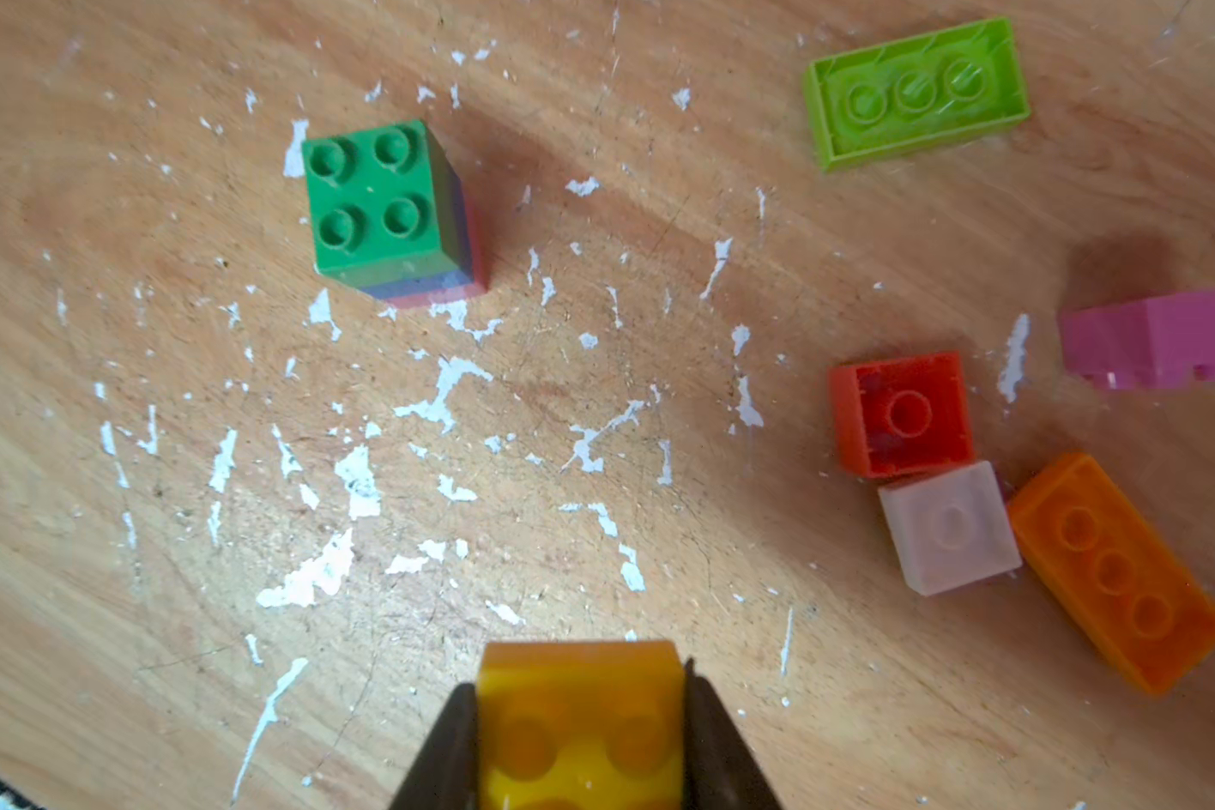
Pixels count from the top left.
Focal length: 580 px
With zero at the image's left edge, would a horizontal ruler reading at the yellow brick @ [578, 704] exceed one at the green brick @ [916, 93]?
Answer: No
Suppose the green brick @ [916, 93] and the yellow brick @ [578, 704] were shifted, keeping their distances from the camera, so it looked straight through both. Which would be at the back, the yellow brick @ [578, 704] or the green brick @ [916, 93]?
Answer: The green brick
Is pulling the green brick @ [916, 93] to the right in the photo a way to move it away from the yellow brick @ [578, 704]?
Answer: Yes
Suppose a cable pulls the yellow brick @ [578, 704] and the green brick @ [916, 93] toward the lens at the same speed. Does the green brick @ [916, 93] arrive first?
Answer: No
